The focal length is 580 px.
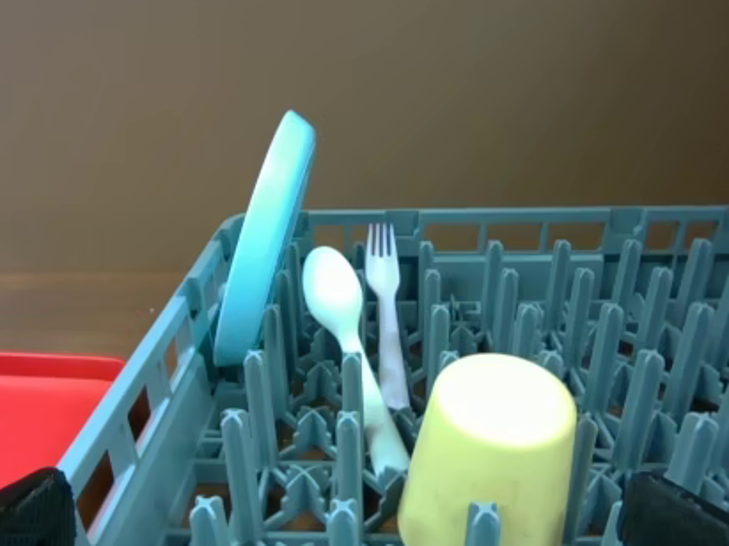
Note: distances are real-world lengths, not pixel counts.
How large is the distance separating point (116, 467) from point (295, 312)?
0.187m

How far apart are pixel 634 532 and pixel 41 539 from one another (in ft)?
0.300

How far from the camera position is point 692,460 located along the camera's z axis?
25.8 cm

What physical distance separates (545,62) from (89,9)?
16.90 inches

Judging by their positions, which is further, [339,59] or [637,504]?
[339,59]

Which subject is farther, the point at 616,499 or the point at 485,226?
the point at 485,226

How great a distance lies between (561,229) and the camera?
497 mm

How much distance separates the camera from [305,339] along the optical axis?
43.3cm

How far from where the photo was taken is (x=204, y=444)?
351 mm

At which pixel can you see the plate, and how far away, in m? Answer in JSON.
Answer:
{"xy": [266, 236], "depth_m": 0.323}

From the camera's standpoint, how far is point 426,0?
52.8cm

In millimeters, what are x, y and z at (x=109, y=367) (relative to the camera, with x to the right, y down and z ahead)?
(-199, 74, 439)

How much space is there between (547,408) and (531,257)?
29.0 centimetres

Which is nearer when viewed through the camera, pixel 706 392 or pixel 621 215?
pixel 706 392

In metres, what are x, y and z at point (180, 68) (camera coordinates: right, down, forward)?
(-0.177, -0.197, 0.550)

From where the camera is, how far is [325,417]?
36.2cm

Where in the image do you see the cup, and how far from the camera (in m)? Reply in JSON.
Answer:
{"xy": [495, 467], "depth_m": 0.215}

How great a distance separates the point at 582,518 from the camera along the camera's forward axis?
0.291 m

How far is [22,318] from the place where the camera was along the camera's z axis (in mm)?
536
